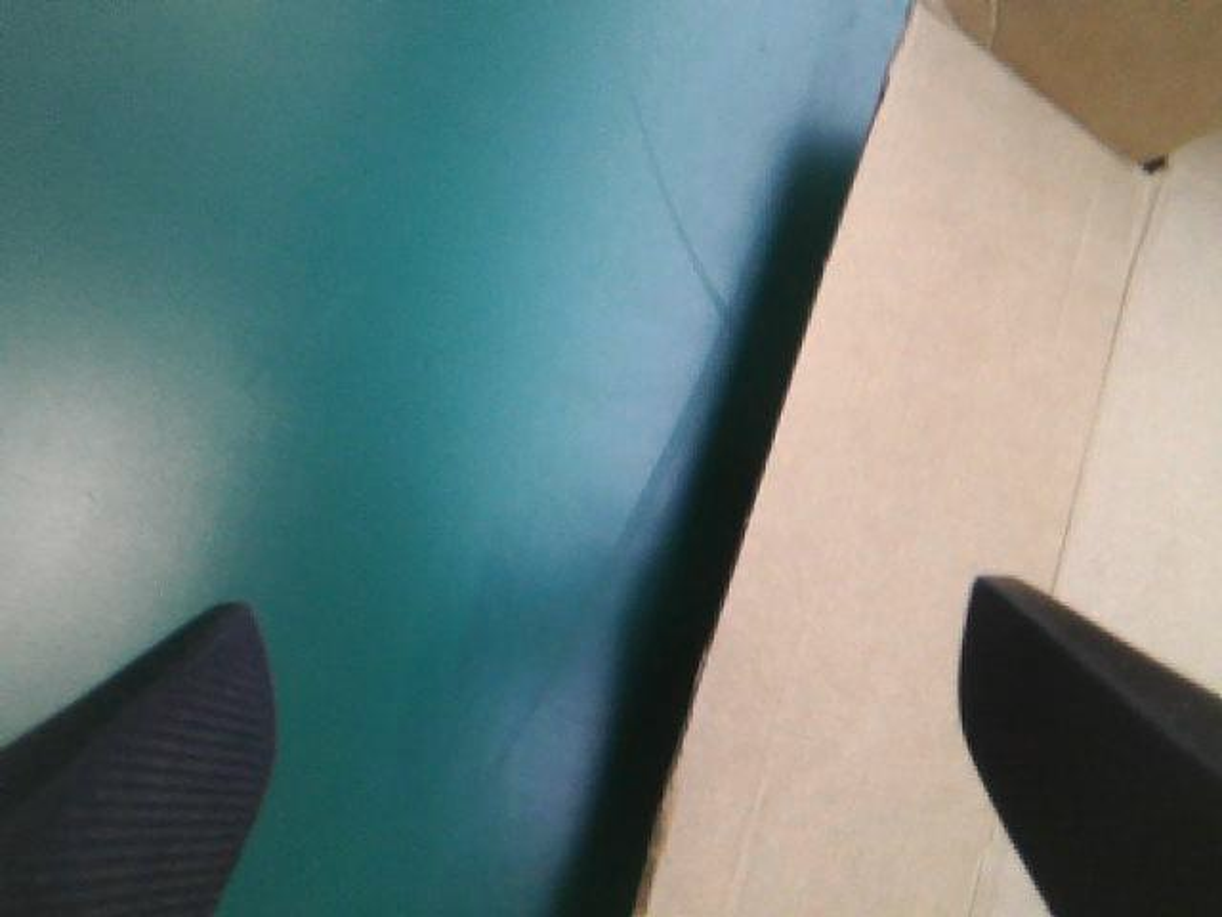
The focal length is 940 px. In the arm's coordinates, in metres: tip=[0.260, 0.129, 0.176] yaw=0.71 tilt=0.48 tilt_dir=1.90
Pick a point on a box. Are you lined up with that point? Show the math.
Box: at (898, 537)
Going straight down, the gripper lands at: (527, 584)
Gap right in the picture ≈ 0.097 m
Gap up in the picture ≈ 0.007 m
Picture right, in the arm's axes = (cos(yaw), sin(yaw)) = (cos(0.71), sin(0.71)) = (0.758, 0.652)
Picture up, in the arm's axes = (-sin(yaw), cos(yaw)) = (-0.652, 0.758)
Move = gap right × picture right + gap up × picture up = 0.097 × (0.758, 0.652) + 0.007 × (-0.652, 0.758) = (0.069, 0.069) m
New position = tip + move = (0.260, 0.129) + (0.069, 0.069) = (0.329, 0.198) m
Distance to move = √(0.069² + 0.069²) = 0.098 m
Lined up (within 0.02 m)? 0.098 ≥ 0.02, so no
